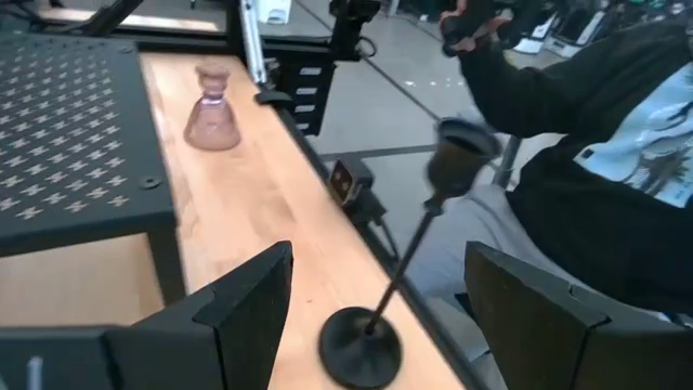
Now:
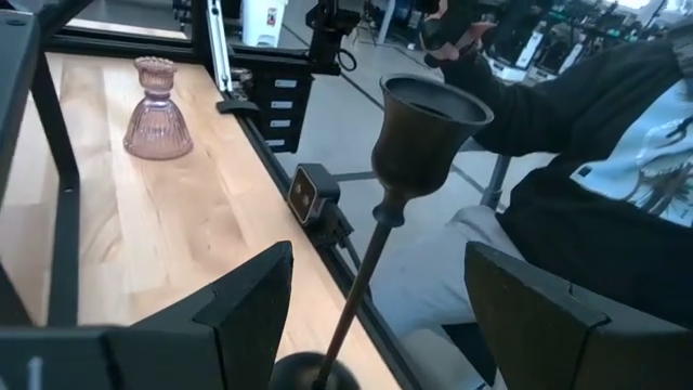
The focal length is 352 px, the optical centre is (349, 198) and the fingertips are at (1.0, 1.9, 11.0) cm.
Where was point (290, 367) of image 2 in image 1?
[345, 317]
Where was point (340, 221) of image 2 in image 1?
[374, 203]
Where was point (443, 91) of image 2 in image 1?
[474, 130]
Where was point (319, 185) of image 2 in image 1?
[356, 174]
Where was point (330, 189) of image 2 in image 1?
[365, 176]
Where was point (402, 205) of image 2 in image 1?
[442, 201]
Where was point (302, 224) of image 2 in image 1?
[342, 206]
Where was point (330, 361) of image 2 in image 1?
[378, 314]
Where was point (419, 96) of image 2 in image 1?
[459, 132]
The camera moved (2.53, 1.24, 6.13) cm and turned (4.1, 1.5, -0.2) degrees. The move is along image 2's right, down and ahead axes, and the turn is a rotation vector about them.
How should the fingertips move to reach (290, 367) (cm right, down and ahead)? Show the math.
Match in image 1: (345, 317)
Lens distortion: small
Without the rotation = (345, 317) rotated by (-4.1, -1.5, 0.2) degrees = (335, 346)
Disparity in x = 335 - 290 = 45 px
Pixels from centre = 335 - 349 = -14 px
Depth = (focal length * move right - pixels from centre * move ahead) / disparity = (352 * 2.53 - (-14) * 6.13) / 45 = (890.56 - (-85.82)) / 45 = 976.38 / 45 = 21.7 cm
Right of the camera = (x - centre x) * depth / focal length = (290 - 349) * 21.7 / 352 = -3.6 cm
Down from the camera = (y - centre y) * depth / focal length = (367 - 198) * 21.7 / 352 = 10.4 cm
Offset = (right, down, depth) - fingertips = (-3.6, 10.4, 21.7) - (1.0, 1.9, 11.0) = (-4.6, 8.5, 10.7) cm
Is that point where the fingertips would close? no
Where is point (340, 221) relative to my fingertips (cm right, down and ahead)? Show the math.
Match in image 1: (374, 203)
Lens distortion: small
Without the rotation = (374, 203) rotated by (-4.1, -1.5, 0.2) degrees = (365, 228)
Disparity in x = 365 - 340 = 25 px
Pixels from centre = 365 - 349 = 16 px
Depth = (focal length * move right - pixels from centre * move ahead) / disparity = (352 * 2.53 - 16 * 6.13) / 25 = (890.56 - 98.08) / 25 = 792.48 / 25 = 31.7 cm
Right of the camera = (x - centre x) * depth / focal length = (340 - 349) * 31.7 / 352 = -0.8 cm
Down from the camera = (y - centre y) * depth / focal length = (221 - 198) * 31.7 / 352 = 2.1 cm
Offset = (right, down, depth) - fingertips = (-0.8, 2.1, 31.7) - (1.0, 1.9, 11.0) = (-1.8, 0.2, 20.7) cm
Is that point where the fingertips would close? no
